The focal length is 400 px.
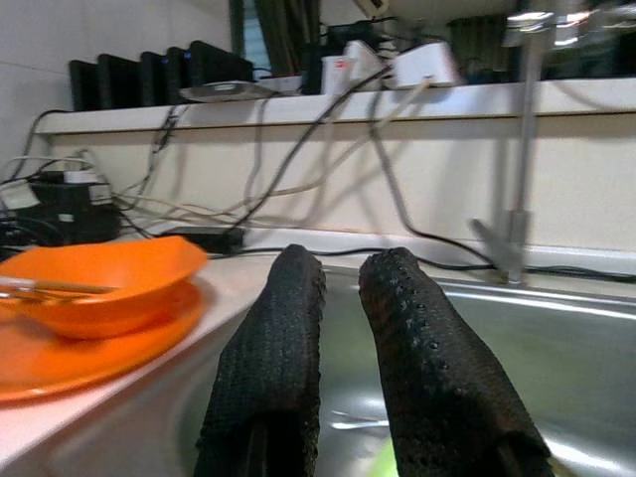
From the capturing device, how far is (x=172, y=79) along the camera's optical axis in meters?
0.732

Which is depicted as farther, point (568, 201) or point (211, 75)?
point (211, 75)

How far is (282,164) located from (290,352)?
1.878 ft

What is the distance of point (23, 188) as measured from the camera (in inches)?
26.81

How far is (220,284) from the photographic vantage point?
0.497m

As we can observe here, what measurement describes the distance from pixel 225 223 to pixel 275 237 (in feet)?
0.314

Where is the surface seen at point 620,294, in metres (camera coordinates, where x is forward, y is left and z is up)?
(0.444, -0.342, -0.069)

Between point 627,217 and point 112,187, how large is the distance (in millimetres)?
835

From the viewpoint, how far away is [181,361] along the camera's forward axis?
0.318 metres

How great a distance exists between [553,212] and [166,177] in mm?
628

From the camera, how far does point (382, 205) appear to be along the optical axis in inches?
23.06

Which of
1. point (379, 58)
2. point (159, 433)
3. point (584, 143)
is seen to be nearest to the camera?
point (159, 433)

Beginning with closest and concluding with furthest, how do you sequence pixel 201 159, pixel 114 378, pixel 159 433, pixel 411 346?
pixel 411 346, pixel 159 433, pixel 114 378, pixel 201 159

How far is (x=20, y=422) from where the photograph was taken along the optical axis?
24.9 centimetres

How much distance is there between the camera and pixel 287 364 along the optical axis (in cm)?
6.2

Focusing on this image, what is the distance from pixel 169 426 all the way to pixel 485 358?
0.245m

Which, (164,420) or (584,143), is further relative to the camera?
(584,143)

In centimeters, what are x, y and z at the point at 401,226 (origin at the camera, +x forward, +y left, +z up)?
(58.0, -12.4, 1.1)

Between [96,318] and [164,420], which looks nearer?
[164,420]

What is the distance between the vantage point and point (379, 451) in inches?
17.90

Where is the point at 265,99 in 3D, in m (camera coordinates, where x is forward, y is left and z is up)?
(0.593, 0.076, 0.200)

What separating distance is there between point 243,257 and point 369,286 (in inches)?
21.02

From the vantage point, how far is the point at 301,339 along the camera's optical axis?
0.067 meters
